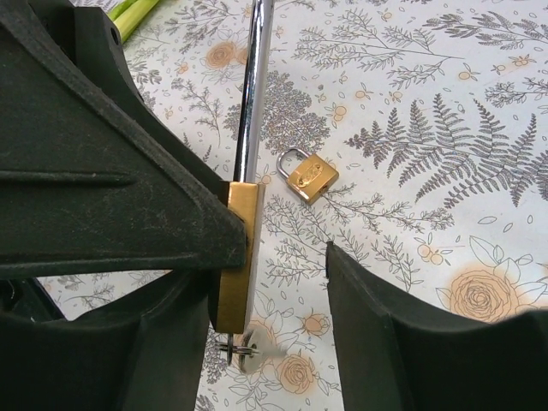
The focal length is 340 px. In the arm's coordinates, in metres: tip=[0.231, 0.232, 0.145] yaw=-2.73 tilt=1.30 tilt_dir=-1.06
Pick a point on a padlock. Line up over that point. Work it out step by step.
Padlock: at (235, 300)
Spot straight below the gripper: (271, 252)
Gap right in the picture ~ 0.005 m (as if seen from straight overhead; perspective puts the point's pixel left of the landing spot)
Gap up in the picture ~ -0.027 m
Picture right, in the arm's axes = (cos(yaw), sin(yaw)) = (cos(-2.73), sin(-2.73)) = (-0.916, -0.400)
Picture up, in the arm's axes = (-sin(yaw), cos(yaw)) = (0.400, -0.916)
Move = gap right * picture right + gap up * picture up = 0.005 * (-0.916, -0.400) + (-0.027) * (0.400, -0.916) = (-0.015, 0.023) m
New position = tip + move = (0.231, 0.232) + (-0.015, 0.023) = (0.216, 0.255) m
Distance to move = sqrt((-0.015)**2 + 0.023**2) = 0.027 m
Lined up to begin with (within 0.02 m)? 0.027 >= 0.02, so no
